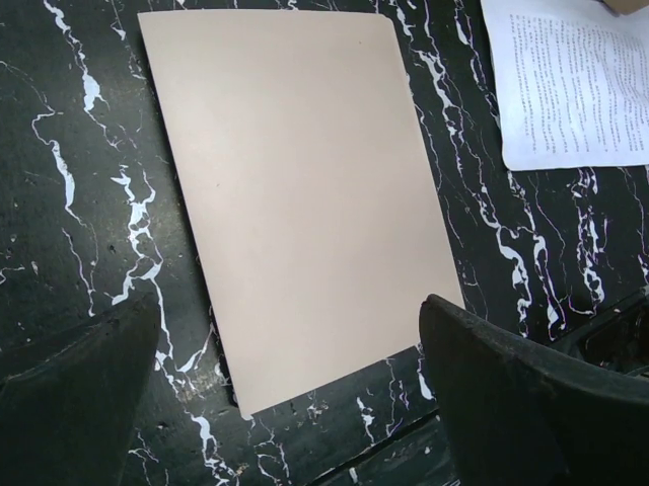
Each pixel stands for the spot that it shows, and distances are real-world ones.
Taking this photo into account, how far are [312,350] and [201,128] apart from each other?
7.96 inches

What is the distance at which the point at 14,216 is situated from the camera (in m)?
0.283

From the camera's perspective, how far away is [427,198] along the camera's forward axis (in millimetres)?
427

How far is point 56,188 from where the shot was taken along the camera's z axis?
0.296 m

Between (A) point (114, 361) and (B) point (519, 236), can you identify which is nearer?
(A) point (114, 361)

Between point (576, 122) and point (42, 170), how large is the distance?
0.549m

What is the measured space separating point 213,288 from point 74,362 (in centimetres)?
25.0

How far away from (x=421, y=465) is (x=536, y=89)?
0.415 m

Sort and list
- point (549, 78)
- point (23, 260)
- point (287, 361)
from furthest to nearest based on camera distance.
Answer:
1. point (549, 78)
2. point (287, 361)
3. point (23, 260)

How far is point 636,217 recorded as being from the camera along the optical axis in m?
0.559

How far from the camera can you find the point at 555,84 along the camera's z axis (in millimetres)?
519

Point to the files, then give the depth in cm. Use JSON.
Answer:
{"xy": [584, 86], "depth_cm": 54.1}

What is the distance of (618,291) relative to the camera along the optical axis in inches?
20.91

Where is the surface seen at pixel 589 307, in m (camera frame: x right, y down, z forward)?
(0.297, 0.073, 0.509)

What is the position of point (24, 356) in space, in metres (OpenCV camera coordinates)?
(-0.060, 0.023, 0.084)

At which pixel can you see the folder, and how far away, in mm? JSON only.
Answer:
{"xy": [298, 182], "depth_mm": 373}

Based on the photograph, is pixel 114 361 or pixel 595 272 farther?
pixel 595 272

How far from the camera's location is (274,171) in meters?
0.364

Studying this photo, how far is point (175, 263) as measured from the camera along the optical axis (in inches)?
12.81
